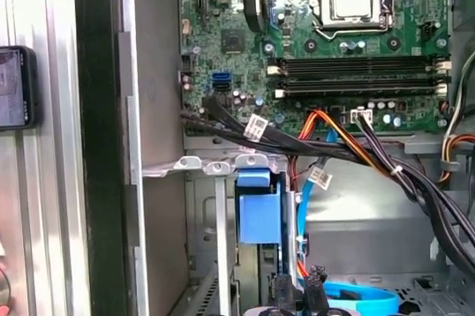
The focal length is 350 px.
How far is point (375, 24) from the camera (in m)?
0.311
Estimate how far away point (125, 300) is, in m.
0.172
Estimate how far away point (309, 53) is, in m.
0.317
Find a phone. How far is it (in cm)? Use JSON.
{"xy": [15, 61], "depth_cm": 32.9}
